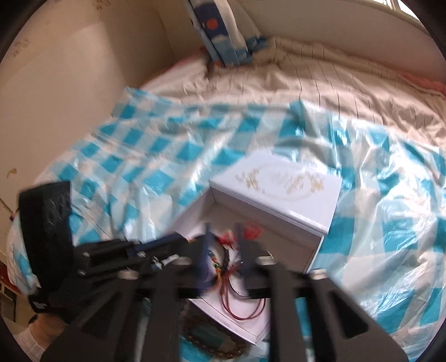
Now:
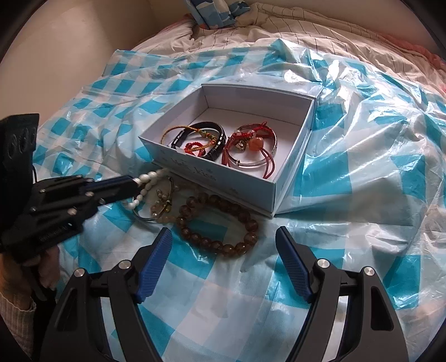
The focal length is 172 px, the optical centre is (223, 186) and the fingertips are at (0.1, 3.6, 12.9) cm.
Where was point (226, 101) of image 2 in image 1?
[234, 206]
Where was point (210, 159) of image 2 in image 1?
[212, 287]
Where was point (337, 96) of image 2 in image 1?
[353, 205]
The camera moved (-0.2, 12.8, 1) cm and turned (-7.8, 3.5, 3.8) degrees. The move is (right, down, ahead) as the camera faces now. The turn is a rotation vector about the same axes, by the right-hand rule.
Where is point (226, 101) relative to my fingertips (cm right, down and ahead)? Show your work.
Same point in image 1: (234, 206)
Lens distortion: too large to triangulate
Depth by eye: about 24.6 cm
Right of the camera: about 0.4 cm
Down from the camera: about -13.5 cm
Offset = (right, down, depth) - fingertips = (0.4, -13.5, 24.6) - (0.1, 3.6, 12.9) = (0.3, -17.1, 11.7) cm
Between the fingers? no
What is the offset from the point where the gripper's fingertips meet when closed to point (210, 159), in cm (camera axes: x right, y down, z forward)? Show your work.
Same point in image 1: (212, 287)
Lens distortion: too large to triangulate
Depth by eye: about 19.5 cm
Right of the camera = (x - centre x) * depth / focal length = (210 - 223) * 19.5 / 172 = -1.5 cm
Down from the camera = (y - centre y) * depth / focal length = (159 - 186) * 19.5 / 172 = -3.1 cm
Offset = (right, down, depth) - fingertips = (-1.5, -3.1, 19.5) - (0.1, 3.6, 12.9) = (-1.6, -6.7, 6.6) cm
Between the fingers? no
